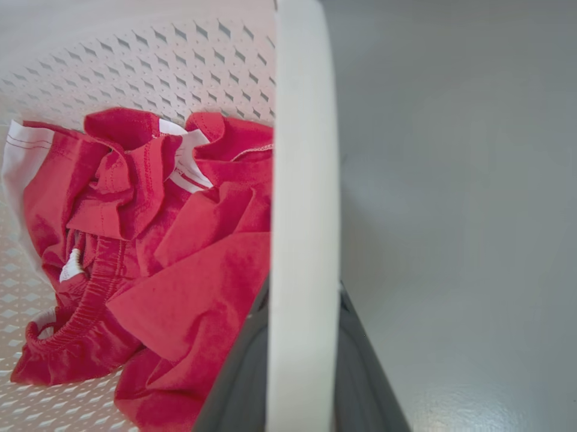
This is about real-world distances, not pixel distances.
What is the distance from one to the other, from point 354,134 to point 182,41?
0.129 m

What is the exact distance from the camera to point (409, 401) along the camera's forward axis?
0.623ft

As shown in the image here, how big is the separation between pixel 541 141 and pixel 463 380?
15.6 centimetres

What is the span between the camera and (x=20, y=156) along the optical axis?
0.806 feet

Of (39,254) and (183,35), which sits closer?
(183,35)

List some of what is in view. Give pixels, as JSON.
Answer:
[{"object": "handle band", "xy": [303, 150]}]

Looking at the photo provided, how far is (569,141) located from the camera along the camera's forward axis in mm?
174

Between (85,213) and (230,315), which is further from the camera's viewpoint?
(85,213)

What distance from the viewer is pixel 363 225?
218 mm

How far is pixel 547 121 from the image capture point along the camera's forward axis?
18.1 centimetres

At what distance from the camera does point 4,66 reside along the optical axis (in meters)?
0.191

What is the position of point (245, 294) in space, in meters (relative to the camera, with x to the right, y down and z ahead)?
(-0.023, 0.042, 0.158)

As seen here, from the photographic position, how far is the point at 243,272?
6.38 inches

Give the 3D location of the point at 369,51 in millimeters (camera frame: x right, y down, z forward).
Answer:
(62, -125, 236)

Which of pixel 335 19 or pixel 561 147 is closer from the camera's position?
pixel 561 147

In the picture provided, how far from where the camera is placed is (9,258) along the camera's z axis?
0.252 m

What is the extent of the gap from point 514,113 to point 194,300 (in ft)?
0.749
